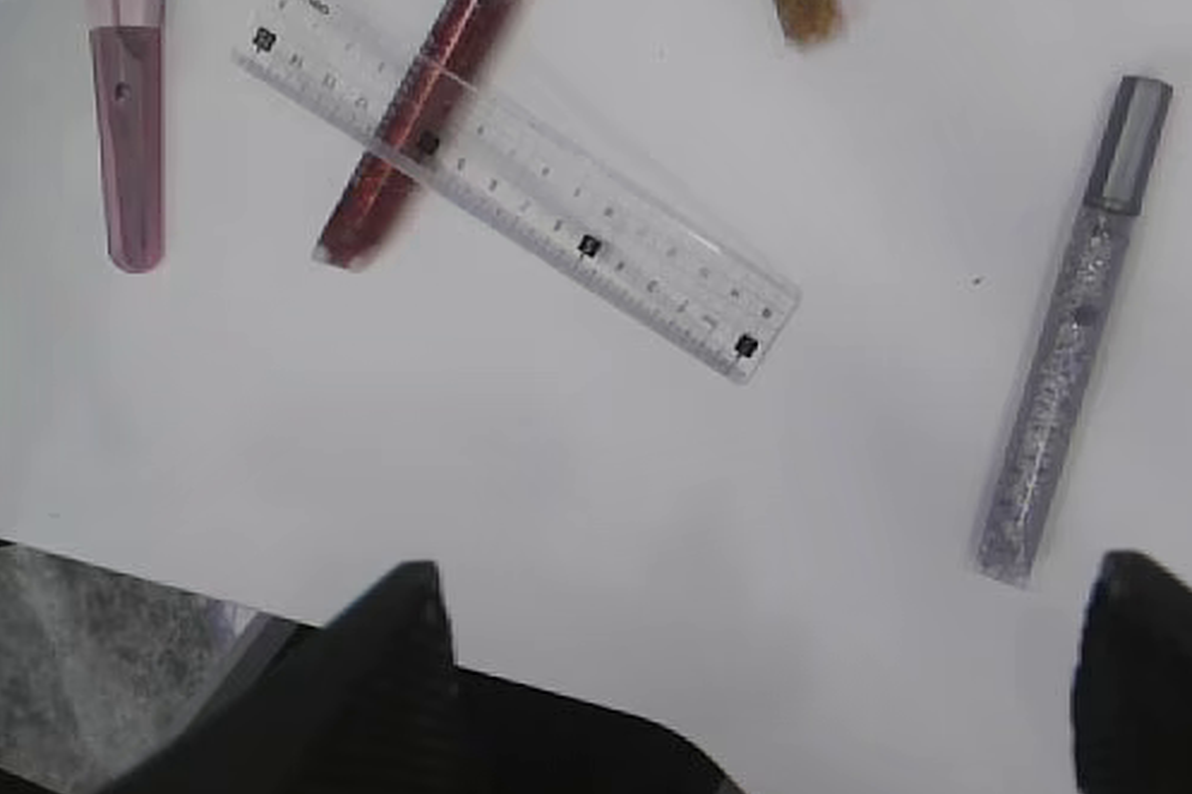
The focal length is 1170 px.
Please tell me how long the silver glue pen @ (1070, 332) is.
129 mm
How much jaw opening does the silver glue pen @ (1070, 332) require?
15 mm
